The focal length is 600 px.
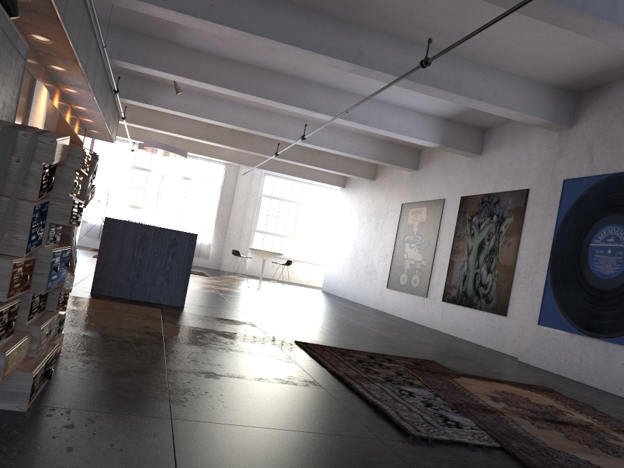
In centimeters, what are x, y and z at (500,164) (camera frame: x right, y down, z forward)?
(338, -125, 1072)

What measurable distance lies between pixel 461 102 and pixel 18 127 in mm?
6750

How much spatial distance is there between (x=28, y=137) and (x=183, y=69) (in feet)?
25.3

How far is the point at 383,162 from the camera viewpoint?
1408 centimetres

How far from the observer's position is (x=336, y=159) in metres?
16.8

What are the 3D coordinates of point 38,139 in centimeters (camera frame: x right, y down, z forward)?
(-122, -42, 276)

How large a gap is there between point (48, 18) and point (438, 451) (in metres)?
5.35

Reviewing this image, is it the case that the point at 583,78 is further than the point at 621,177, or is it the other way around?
the point at 583,78

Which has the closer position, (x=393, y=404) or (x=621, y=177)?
(x=393, y=404)

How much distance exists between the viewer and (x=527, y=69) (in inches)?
319

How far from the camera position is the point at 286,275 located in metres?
22.3

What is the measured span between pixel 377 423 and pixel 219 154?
16.0 metres

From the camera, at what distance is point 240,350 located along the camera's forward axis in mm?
5257

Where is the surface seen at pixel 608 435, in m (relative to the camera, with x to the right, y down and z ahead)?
(2.12, 1.44, 4.18)

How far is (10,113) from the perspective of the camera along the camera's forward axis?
4764mm

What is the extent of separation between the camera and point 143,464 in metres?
2.28

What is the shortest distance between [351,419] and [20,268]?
6.45 ft

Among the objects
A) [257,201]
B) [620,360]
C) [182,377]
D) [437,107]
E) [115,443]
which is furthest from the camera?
[257,201]

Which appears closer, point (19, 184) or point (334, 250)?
point (19, 184)

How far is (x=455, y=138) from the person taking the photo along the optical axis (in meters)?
11.3

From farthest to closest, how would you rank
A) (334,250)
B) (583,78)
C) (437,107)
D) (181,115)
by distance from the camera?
(334,250)
(181,115)
(437,107)
(583,78)

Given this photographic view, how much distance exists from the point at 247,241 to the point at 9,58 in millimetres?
17403

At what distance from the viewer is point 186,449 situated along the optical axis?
2.52m
